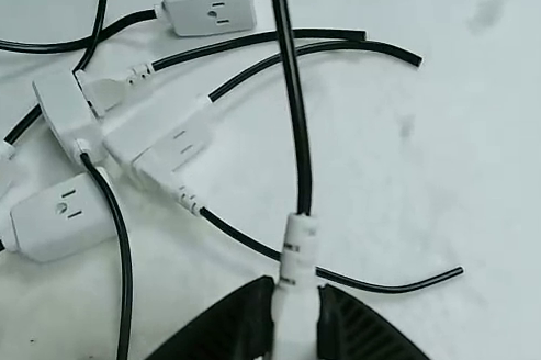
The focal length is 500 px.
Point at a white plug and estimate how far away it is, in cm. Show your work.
Position in the image: (204, 2)
Edges: (161, 3), (252, 3)
Apparent size = 252 - 161 = 91 px
Actual size: about 5.0 cm
Depth = focal length * actual size / apparent size = 500 * 5.0 / 91 = 27.5 cm
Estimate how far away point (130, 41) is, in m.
0.301
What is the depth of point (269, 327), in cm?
12.7
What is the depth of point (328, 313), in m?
0.126
